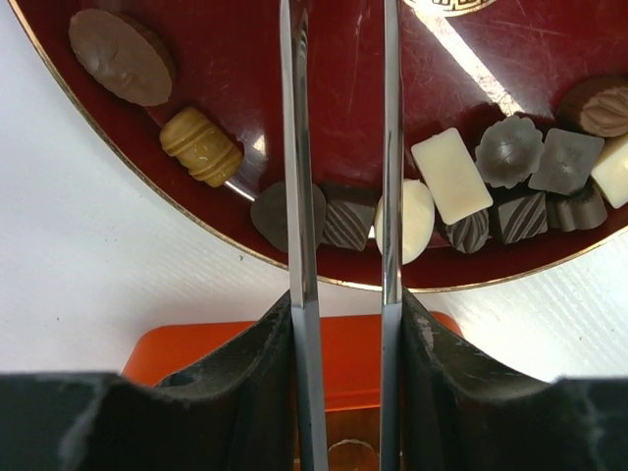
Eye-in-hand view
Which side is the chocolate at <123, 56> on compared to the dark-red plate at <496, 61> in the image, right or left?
left
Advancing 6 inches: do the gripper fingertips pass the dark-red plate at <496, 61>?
yes
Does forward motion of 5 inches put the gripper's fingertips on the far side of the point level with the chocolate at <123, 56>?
yes
